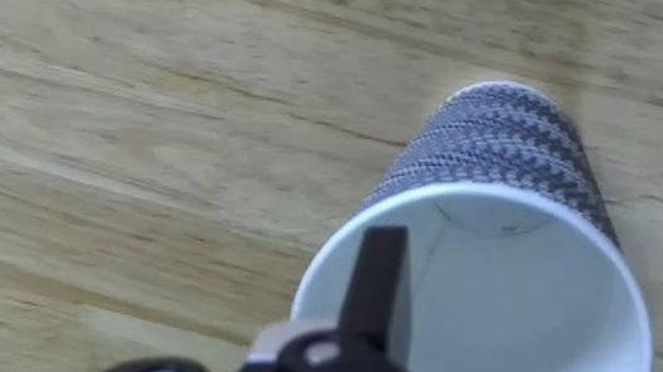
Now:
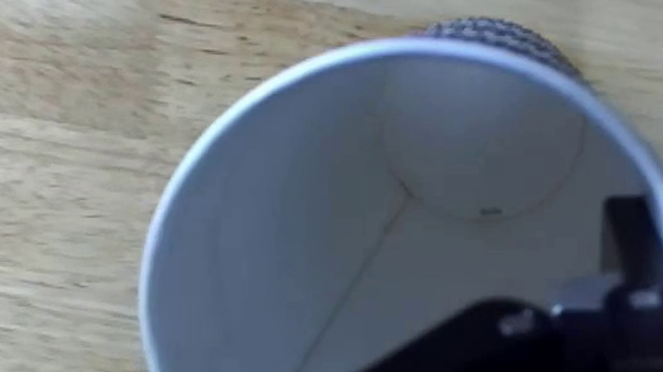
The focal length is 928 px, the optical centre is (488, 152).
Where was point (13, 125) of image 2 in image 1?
out of view
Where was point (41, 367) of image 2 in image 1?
out of view
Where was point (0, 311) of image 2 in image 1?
out of view
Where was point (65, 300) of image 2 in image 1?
out of view
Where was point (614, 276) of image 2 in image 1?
on the gripper
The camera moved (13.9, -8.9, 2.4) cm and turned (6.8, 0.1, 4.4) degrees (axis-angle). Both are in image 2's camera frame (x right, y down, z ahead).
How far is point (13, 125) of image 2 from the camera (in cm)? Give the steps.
Same point in image 1: out of view, so can't triangulate
Depth ≈ 29.2 cm
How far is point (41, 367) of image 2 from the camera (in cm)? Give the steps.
Same point in image 1: out of view, so can't triangulate
Depth ≈ 31.1 cm
